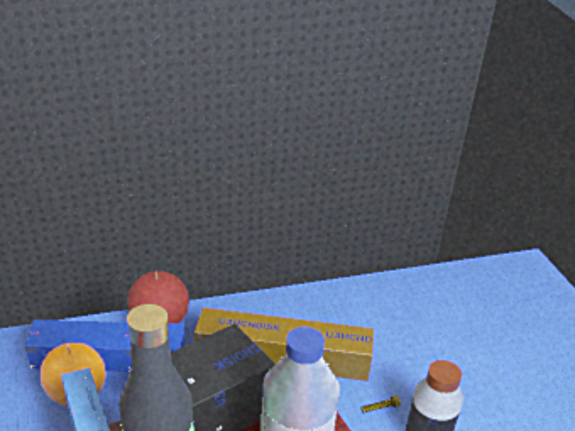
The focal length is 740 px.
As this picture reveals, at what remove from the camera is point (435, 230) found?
4.265ft

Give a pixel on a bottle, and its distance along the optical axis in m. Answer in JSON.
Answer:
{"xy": [298, 421], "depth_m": 0.601}

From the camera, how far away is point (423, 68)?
43.86 inches

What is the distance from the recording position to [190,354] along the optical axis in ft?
2.366

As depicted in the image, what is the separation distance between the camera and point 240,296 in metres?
0.913
